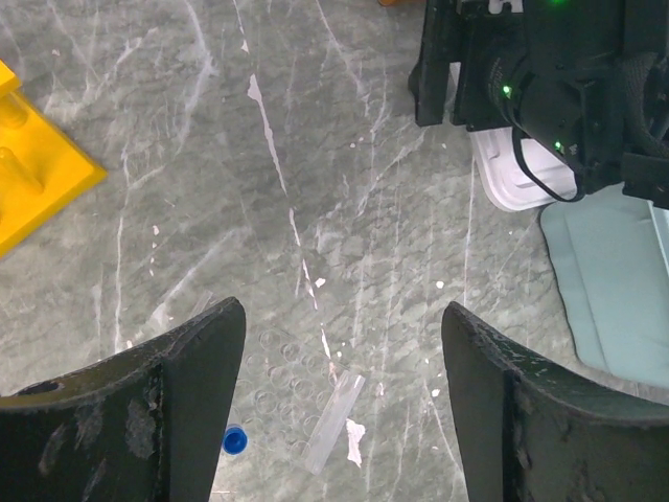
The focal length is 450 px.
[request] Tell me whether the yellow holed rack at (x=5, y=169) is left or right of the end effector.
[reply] I'd say left.
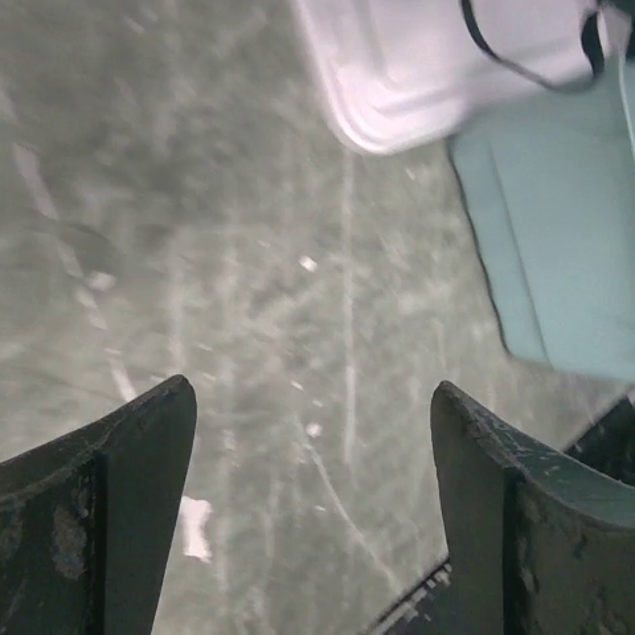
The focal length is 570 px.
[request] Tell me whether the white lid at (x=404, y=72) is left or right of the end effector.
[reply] I'd say right.
